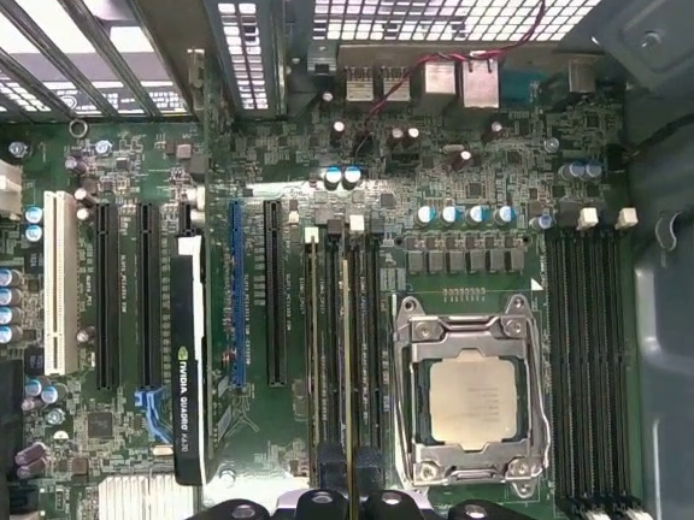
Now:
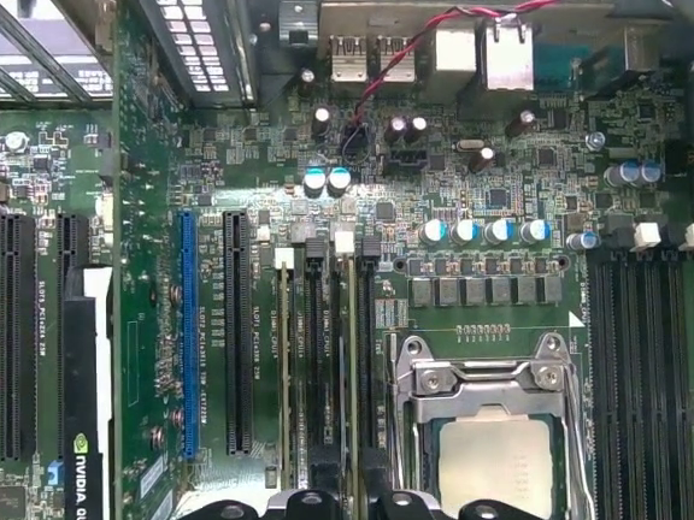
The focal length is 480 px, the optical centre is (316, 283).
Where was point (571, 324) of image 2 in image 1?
[533, 288]
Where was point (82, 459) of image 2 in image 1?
[184, 363]
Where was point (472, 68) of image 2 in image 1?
[453, 91]
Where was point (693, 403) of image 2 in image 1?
[627, 349]
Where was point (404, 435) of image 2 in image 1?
[402, 372]
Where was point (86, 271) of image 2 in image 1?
[179, 239]
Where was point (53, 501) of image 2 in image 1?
[134, 423]
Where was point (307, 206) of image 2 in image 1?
[327, 196]
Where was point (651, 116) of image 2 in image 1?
[595, 125]
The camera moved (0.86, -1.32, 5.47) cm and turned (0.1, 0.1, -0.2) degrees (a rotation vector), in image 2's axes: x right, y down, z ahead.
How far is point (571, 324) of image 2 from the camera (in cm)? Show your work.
Same point in image 1: (533, 288)
Lens distortion: small
With the camera's turn undone = (533, 288) rotated by (-0.1, -0.1, 0.2) degrees = (532, 290)
Parallax in x = 532 - 571 = -39 px
Pixels from centre = 532 - 316 = 216 px
Depth = (focal length · move right - pixels from centre · move ahead) / parallax = (480 · 0.86 - 216 · 5.47) / (-39) = (412.8 - 1181.52) / (-39) = -768.72 / (-39) = 19.7 cm
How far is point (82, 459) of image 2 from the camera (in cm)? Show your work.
Same point in image 1: (184, 363)
Lens distortion: small
With the camera's turn undone = (184, 363) rotated by (-0.1, -0.1, 0.2) degrees = (183, 363)
Parallax in x = 183 - 82 = 101 px
Pixels from centre = 183 - 316 = -133 px
Depth = (focal length · move right - pixels from centre · move ahead) / parallax = (480 · 0.86 - (-133) · 5.47) / 101 = (412.8 - (-727.51)) / 101 = 1140.31 / 101 = 11.3 cm
